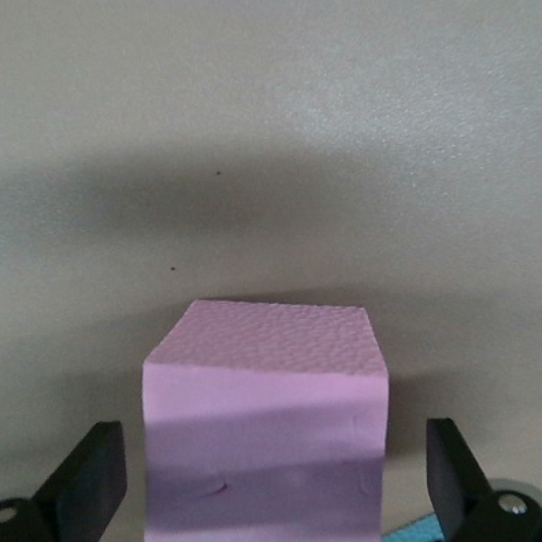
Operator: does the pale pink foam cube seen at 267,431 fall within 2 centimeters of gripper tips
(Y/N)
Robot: N
